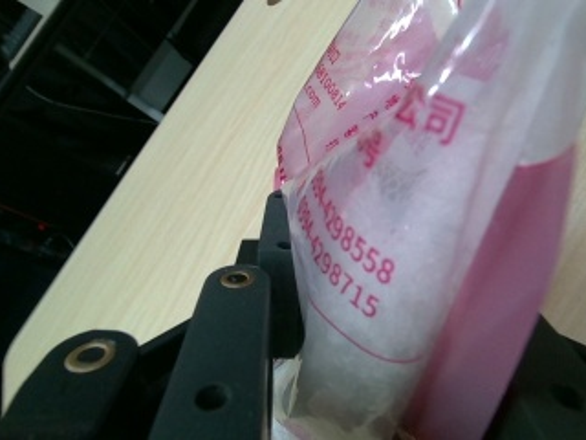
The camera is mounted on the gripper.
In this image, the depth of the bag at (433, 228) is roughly 0.055 m.
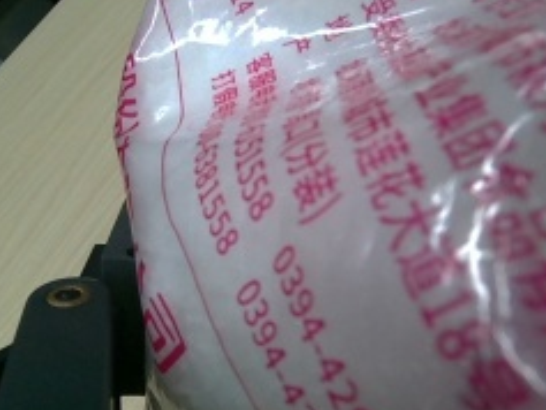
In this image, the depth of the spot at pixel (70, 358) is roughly 0.066 m.
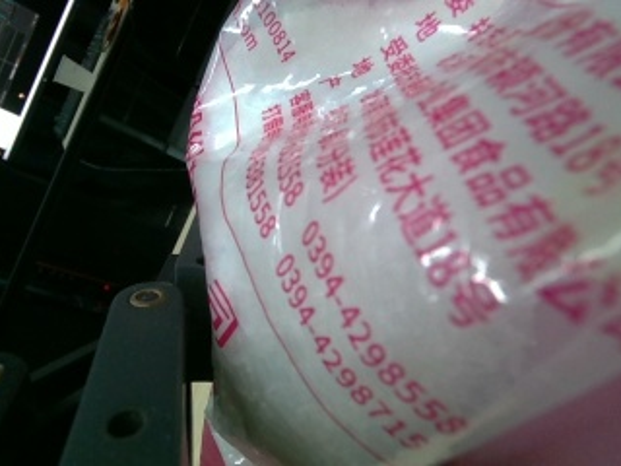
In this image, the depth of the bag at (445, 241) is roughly 0.048 m.
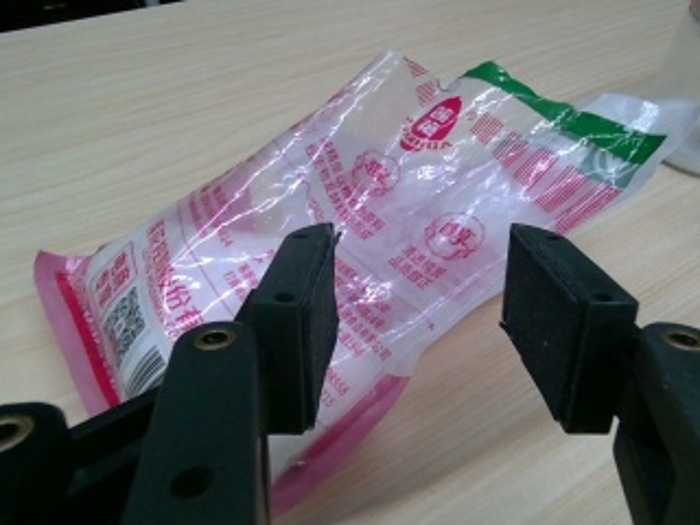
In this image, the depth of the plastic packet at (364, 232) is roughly 0.169 m.
